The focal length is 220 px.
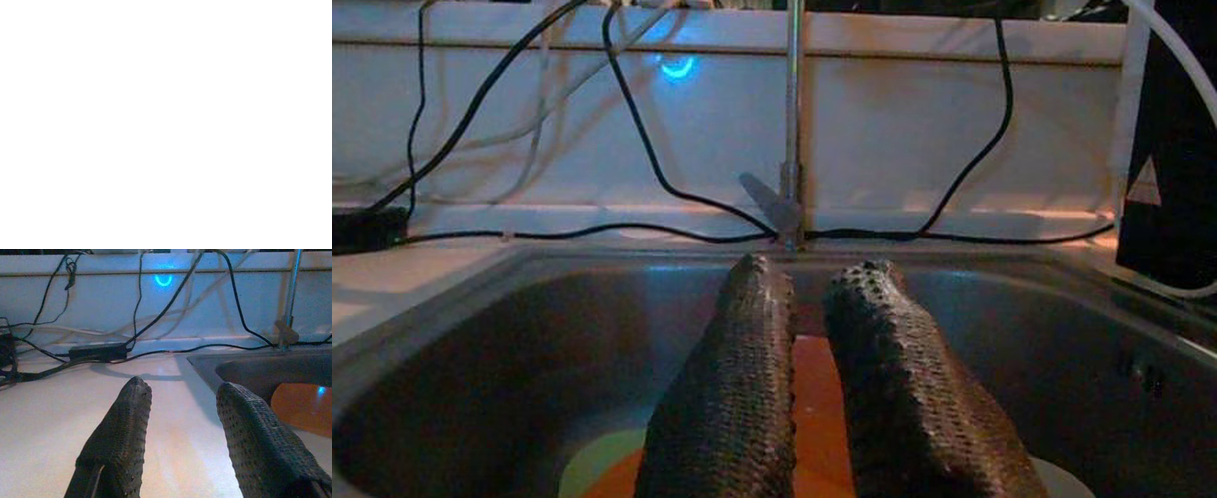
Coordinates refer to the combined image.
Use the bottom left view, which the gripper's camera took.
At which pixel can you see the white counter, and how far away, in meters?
(46,421), 0.256 meters

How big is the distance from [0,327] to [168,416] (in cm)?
45.7

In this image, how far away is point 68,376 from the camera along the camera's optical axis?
0.42 metres

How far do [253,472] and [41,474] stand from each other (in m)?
0.18

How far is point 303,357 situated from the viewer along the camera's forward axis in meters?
0.54

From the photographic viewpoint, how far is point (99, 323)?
540mm

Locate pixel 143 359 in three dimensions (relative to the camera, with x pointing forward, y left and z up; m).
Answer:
(0.522, 0.053, 0.032)

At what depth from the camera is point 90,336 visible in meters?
0.55

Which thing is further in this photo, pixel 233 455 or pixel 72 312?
pixel 72 312

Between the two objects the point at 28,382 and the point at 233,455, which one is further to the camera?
the point at 28,382

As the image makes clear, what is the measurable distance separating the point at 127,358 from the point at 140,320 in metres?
0.10

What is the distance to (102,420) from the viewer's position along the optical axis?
0.07 meters

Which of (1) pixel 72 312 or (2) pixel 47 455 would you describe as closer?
(2) pixel 47 455

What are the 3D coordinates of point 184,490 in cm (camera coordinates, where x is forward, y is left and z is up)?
(15.7, -1.4, -8.6)

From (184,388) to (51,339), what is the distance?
0.39 metres

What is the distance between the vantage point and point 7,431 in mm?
239

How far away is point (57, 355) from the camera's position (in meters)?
0.52

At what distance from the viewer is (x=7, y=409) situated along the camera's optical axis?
291 mm
